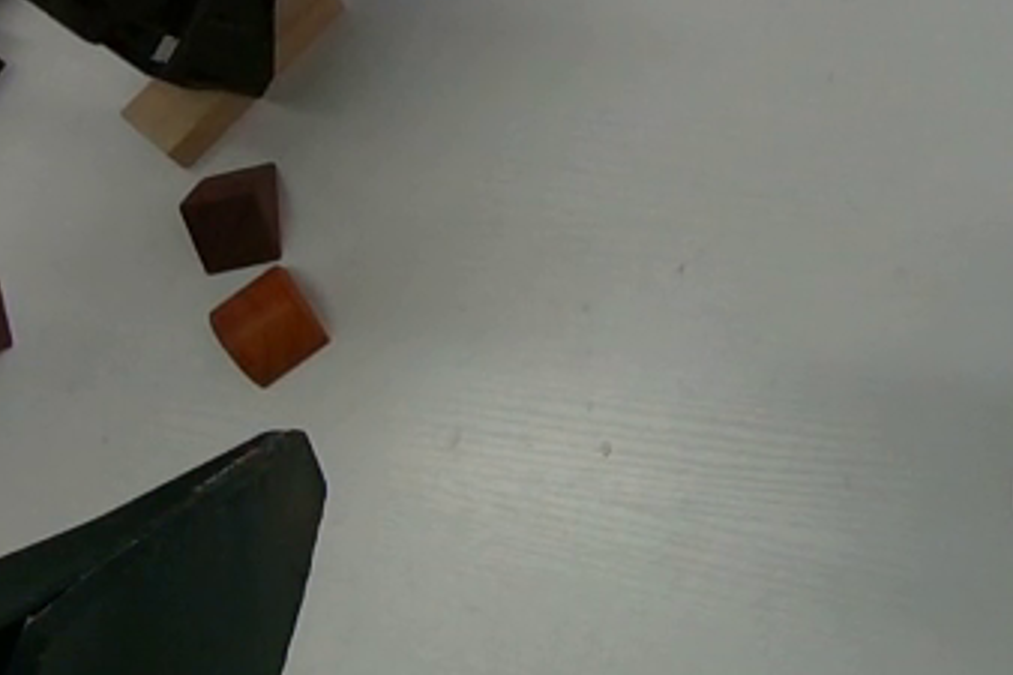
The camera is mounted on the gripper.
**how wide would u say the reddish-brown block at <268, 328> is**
Maybe 32 mm.

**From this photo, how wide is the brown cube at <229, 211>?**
It measures about 32 mm.

